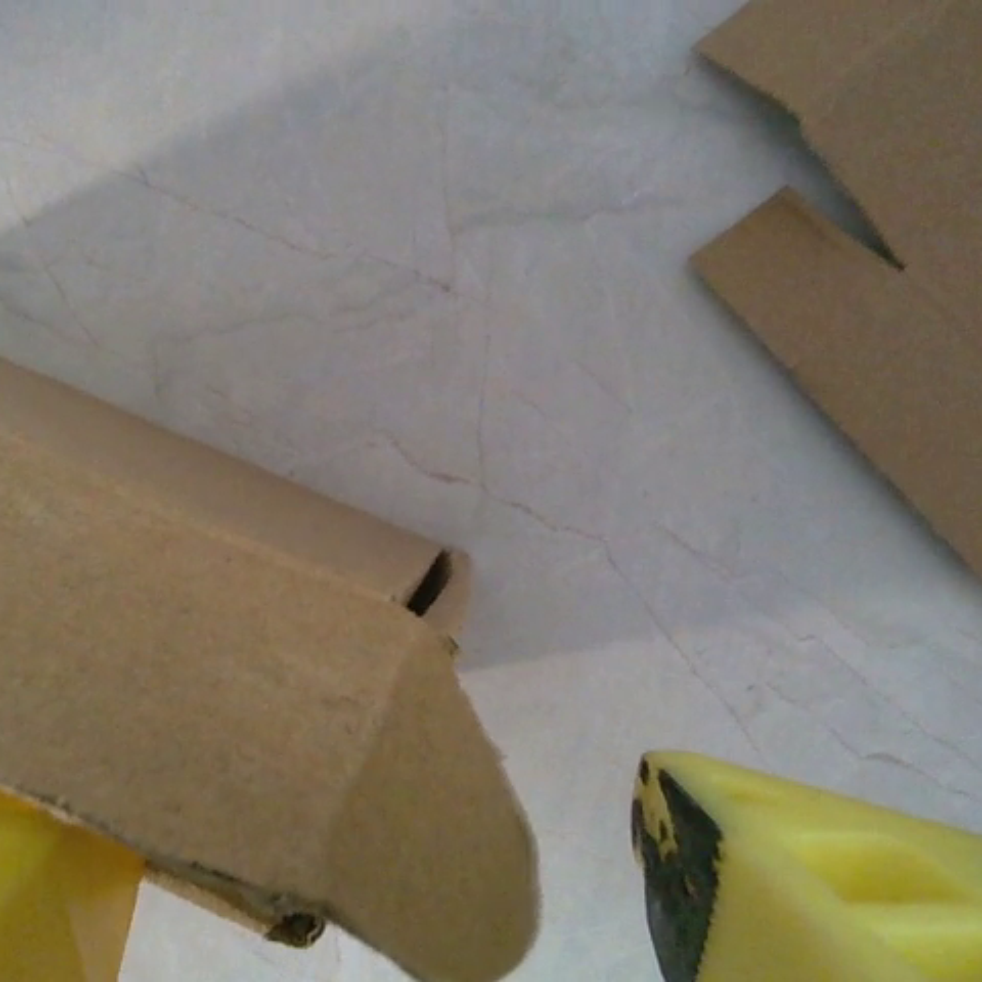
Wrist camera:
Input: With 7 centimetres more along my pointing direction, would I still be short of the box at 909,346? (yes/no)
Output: yes
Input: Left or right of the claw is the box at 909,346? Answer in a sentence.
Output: To center on the box at 909,346, the arm must translate right.
